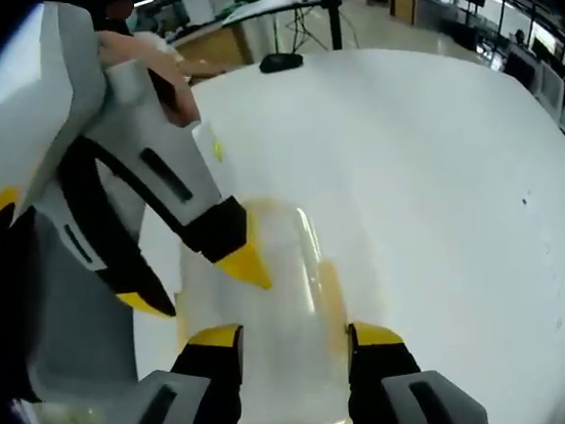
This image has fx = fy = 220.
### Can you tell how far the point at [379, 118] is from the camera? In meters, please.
I'd say 0.284 meters.

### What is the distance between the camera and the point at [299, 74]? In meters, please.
It's roughly 0.389 meters from the lens.

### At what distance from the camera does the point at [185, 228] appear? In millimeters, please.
83 millimeters from the camera.

